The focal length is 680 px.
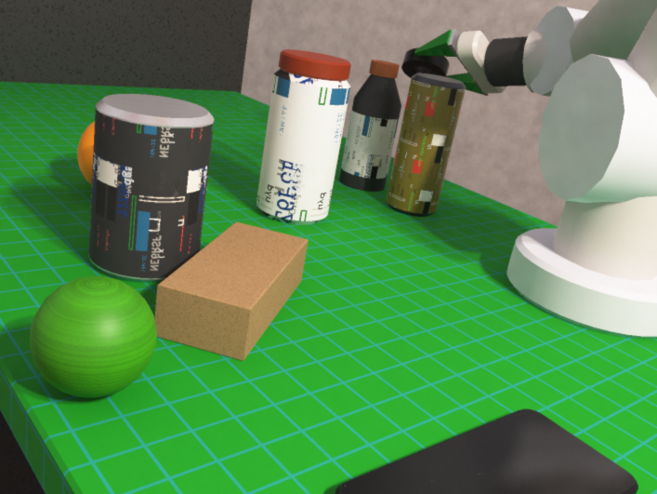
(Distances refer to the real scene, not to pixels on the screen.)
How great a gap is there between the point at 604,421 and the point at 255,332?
0.665ft

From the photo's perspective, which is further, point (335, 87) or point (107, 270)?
point (335, 87)

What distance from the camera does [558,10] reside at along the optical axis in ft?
2.661

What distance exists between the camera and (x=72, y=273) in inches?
17.30

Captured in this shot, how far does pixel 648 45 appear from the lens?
451 millimetres

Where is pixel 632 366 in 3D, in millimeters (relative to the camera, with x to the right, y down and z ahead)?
(202, 79, 452)

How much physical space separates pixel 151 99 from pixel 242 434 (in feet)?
0.793

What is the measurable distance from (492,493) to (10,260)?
12.98 inches

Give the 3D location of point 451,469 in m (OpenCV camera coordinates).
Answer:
(0.055, 0.100, 0.307)

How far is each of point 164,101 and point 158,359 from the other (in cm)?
17.9

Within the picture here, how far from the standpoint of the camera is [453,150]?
2.726 m

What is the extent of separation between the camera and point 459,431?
0.350 metres

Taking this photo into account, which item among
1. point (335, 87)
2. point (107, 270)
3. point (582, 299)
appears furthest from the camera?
point (335, 87)

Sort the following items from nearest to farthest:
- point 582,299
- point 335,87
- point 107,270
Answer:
1. point 107,270
2. point 582,299
3. point 335,87

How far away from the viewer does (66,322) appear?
0.966ft

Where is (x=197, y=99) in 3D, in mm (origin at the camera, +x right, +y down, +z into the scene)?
(-204, -230, 1055)

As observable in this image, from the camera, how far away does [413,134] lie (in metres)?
0.651

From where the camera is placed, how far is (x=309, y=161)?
572mm

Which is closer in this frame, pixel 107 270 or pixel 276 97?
pixel 107 270

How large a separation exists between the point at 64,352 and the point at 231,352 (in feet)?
0.337

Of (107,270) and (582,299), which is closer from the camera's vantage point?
(107,270)

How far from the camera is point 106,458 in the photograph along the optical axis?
287 millimetres

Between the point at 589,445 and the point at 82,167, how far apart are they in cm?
43.4
